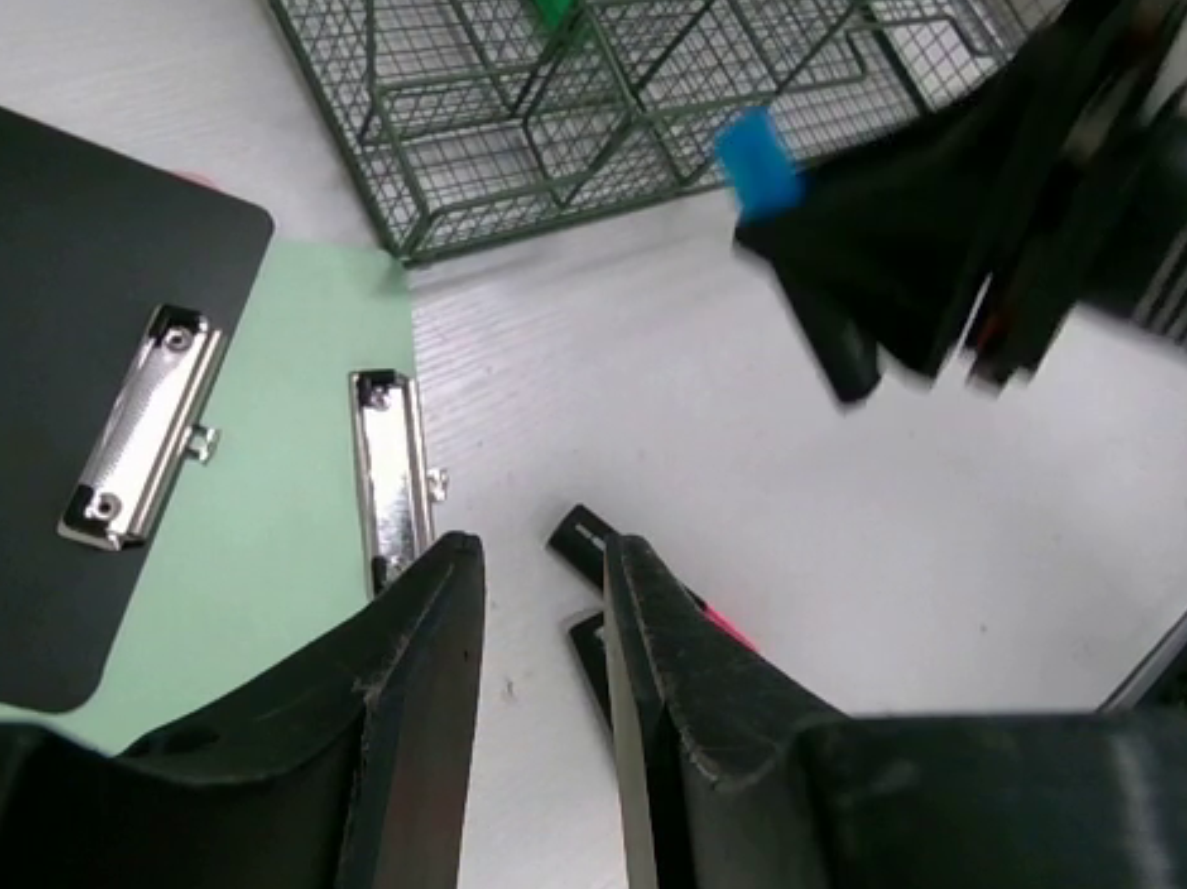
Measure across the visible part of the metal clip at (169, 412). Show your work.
Physical size ~ 9.6 cm
Edges: (107, 550), (209, 325)
Apparent size = sqrt((209 - 107)**2 + (550 - 325)**2) = 247 px
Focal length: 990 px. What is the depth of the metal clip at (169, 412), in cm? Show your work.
Distance = focal length * physical size / apparent size = 990 * 9.6 / 247 = 38.5 cm
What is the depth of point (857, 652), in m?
0.479
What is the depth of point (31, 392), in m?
0.362
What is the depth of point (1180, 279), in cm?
23.1
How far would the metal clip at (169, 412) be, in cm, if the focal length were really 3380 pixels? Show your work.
Distance = focal length * physical size / apparent size = 3380 * 9.6 / 247 = 131.4 cm
